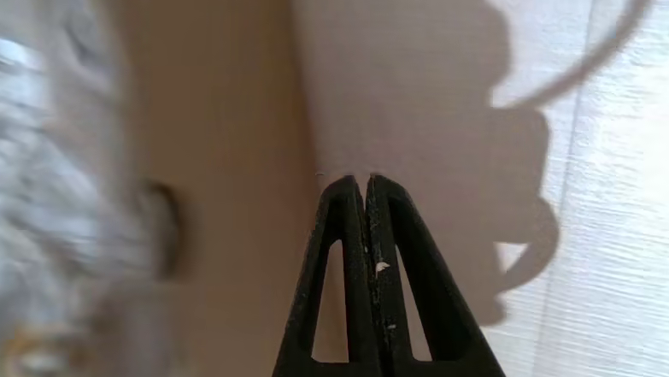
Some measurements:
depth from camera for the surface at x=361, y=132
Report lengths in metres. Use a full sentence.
The surface at x=361, y=132 is at a depth of 0.252 metres.
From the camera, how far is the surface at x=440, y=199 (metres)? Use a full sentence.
Relative to the camera, the surface at x=440, y=199 sits at a depth of 0.251 metres.
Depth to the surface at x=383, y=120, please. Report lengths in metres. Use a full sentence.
The surface at x=383, y=120 appears at a camera distance of 0.248 metres.
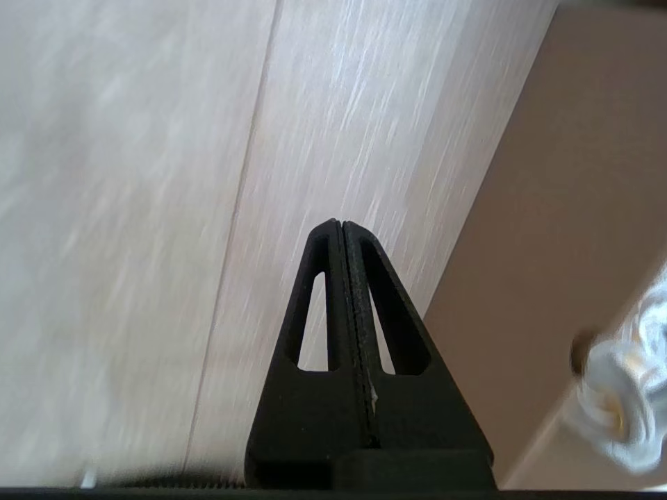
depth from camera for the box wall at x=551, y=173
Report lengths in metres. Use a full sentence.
The box wall at x=551, y=173 is at a depth of 0.249 metres.
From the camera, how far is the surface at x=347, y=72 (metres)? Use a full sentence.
Relative to the camera, the surface at x=347, y=72 sits at a depth of 0.230 metres.
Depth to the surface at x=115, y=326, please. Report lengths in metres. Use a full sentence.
The surface at x=115, y=326 appears at a camera distance of 0.258 metres.
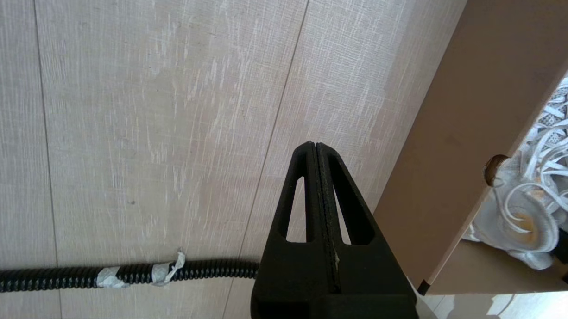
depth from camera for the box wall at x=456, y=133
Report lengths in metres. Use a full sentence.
The box wall at x=456, y=133 is at a depth of 0.278 metres.
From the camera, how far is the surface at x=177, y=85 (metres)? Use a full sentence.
Relative to the camera, the surface at x=177, y=85 sits at a depth of 0.267 metres.
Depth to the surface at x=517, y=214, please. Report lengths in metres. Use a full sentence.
The surface at x=517, y=214 appears at a camera distance of 0.309 metres.
